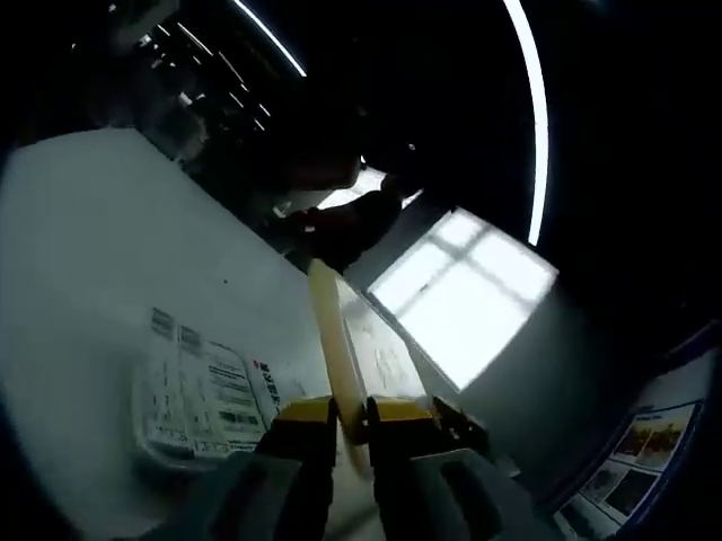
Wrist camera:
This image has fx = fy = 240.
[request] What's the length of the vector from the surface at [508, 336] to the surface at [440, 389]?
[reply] 0.91 m
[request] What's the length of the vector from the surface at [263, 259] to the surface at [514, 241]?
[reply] 2.97 m
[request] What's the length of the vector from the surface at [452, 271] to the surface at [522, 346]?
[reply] 1.29 m
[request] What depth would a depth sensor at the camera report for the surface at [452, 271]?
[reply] 2.84 m
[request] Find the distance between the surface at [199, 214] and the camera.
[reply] 0.54 m
